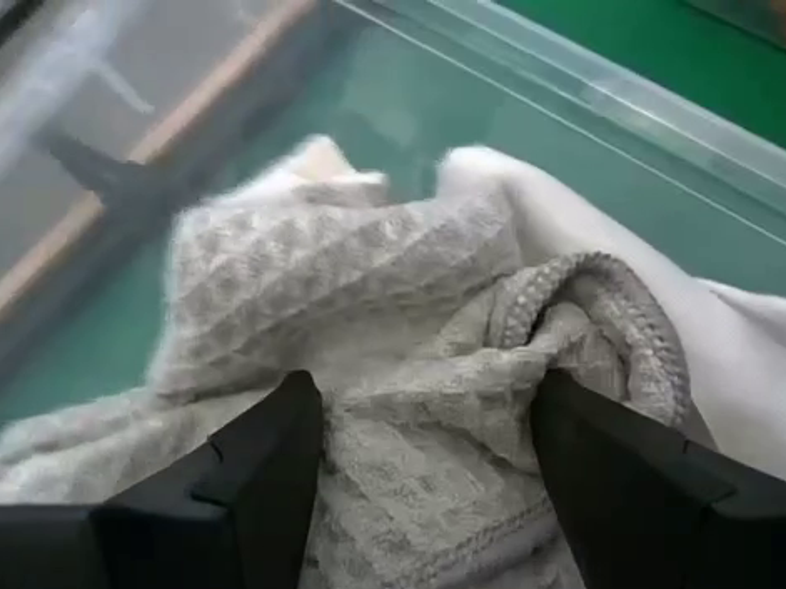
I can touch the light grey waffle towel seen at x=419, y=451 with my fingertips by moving 0.2 centimetres to the left, 0.3 centimetres down and 1.4 centimetres back.
